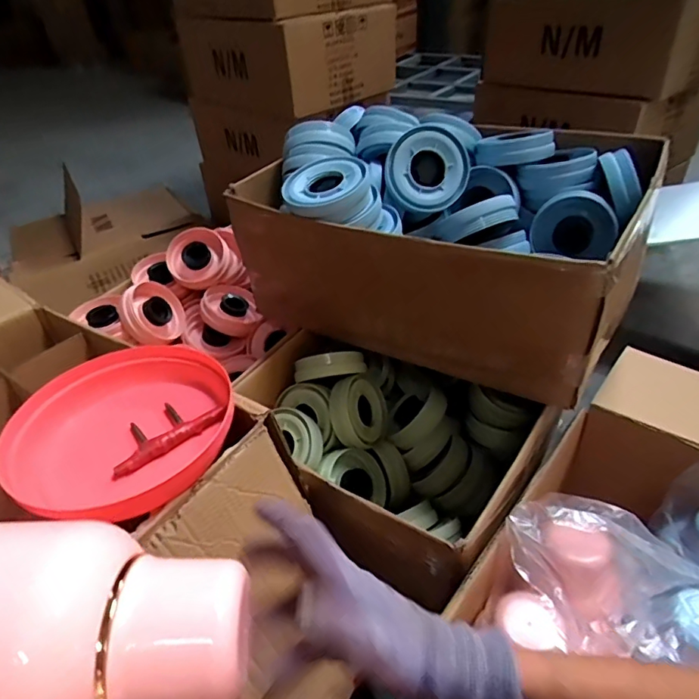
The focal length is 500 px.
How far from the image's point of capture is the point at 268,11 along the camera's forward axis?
1488 mm

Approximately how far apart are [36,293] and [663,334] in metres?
2.09

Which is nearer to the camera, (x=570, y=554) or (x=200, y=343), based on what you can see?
(x=570, y=554)

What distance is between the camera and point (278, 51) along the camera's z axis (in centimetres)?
155.2

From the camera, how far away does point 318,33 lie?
1.60 m

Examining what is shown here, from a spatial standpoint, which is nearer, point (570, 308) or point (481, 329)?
point (570, 308)

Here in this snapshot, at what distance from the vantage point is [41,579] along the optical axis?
268 mm

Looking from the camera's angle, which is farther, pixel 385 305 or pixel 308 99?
pixel 308 99

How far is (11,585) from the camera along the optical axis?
0.862 feet

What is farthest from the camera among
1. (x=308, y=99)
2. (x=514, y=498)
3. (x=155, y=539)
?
(x=308, y=99)

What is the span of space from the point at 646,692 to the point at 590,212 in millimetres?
714

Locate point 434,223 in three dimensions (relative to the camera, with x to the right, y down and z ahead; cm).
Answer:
(15.0, -22.2, 87.6)

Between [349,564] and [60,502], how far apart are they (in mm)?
339

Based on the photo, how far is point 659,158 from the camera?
0.85 meters

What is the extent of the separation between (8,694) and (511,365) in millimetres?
656

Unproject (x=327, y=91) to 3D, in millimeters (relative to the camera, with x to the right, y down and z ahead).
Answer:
(-76, -881, 1701)

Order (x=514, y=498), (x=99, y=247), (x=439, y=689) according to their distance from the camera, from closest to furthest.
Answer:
(x=439, y=689) → (x=514, y=498) → (x=99, y=247)

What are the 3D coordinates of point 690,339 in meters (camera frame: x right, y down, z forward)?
(0.931, -0.028, 1.359)

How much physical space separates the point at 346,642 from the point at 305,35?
173.8 centimetres

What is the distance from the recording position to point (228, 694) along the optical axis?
0.849ft

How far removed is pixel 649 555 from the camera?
59.0 centimetres

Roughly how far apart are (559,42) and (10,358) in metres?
1.96

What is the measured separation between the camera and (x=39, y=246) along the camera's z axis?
2095 millimetres
